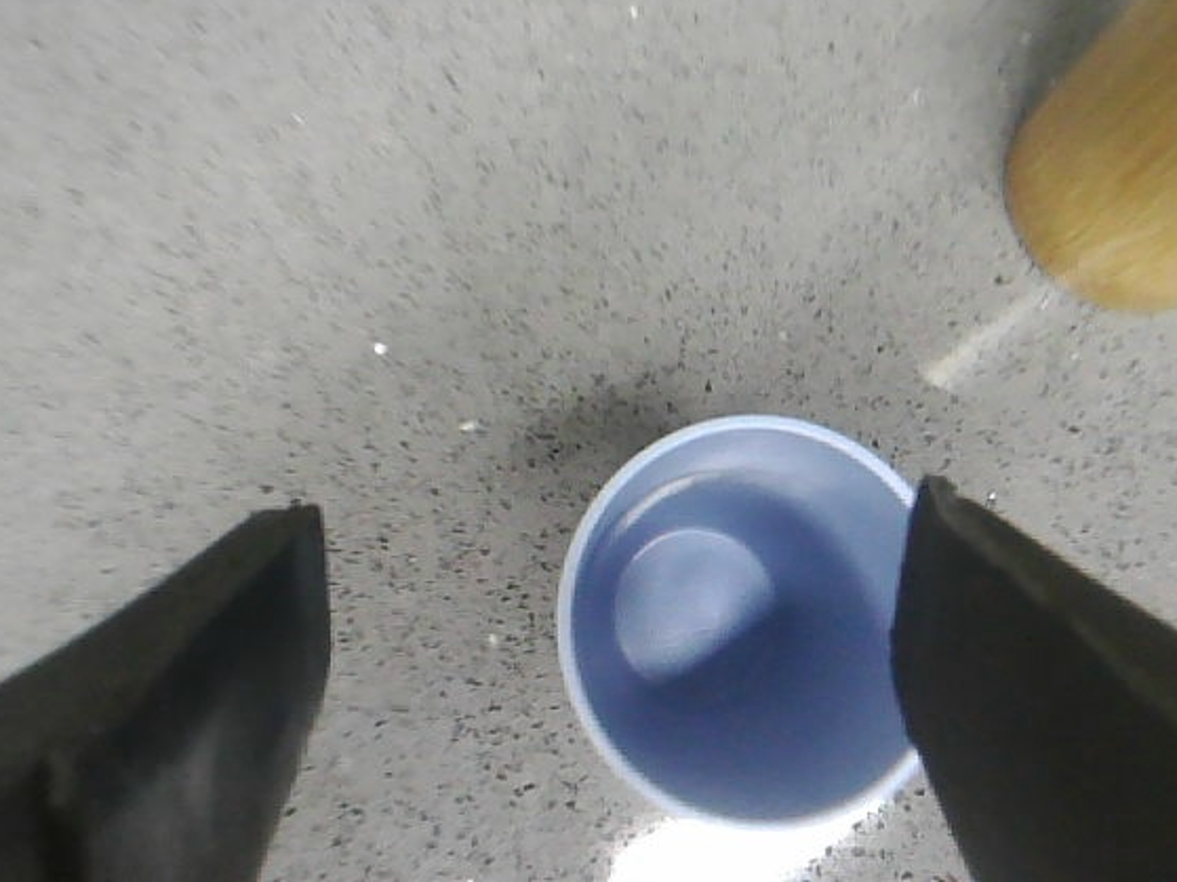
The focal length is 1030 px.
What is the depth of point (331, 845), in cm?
28.0
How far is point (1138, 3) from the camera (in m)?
0.256
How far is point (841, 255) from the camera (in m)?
0.328
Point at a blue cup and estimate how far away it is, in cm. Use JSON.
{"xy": [733, 560], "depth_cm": 30.3}
